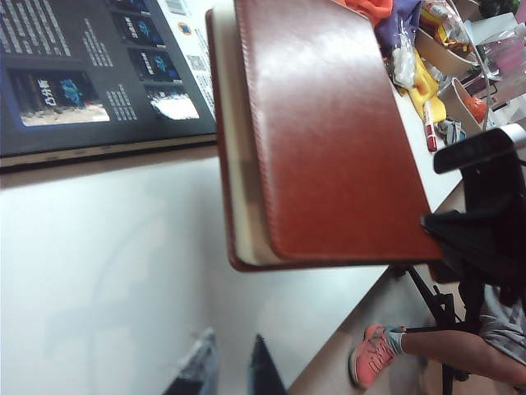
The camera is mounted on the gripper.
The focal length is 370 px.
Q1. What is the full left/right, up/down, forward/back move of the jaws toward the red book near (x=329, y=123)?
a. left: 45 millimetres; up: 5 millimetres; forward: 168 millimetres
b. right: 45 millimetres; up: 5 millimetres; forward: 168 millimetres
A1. b. right: 45 millimetres; up: 5 millimetres; forward: 168 millimetres

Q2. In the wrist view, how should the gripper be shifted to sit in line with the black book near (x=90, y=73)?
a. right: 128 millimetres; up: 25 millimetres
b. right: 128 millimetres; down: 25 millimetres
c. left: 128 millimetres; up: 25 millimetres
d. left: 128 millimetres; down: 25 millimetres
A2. c. left: 128 millimetres; up: 25 millimetres

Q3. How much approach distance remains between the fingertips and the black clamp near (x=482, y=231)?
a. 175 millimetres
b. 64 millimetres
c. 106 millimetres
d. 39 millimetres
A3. a. 175 millimetres

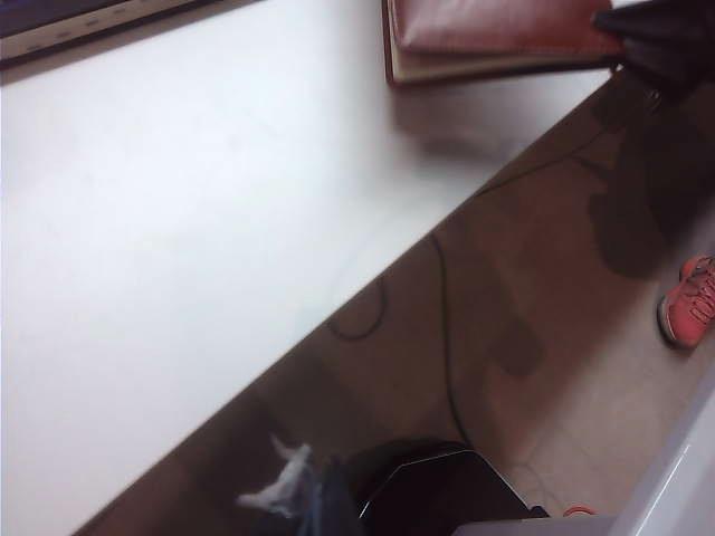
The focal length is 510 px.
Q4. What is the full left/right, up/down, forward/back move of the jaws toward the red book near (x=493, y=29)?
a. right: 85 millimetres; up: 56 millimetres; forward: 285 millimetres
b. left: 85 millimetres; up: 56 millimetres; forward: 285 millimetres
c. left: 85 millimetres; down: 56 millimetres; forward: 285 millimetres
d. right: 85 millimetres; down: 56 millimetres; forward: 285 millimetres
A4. a. right: 85 millimetres; up: 56 millimetres; forward: 285 millimetres

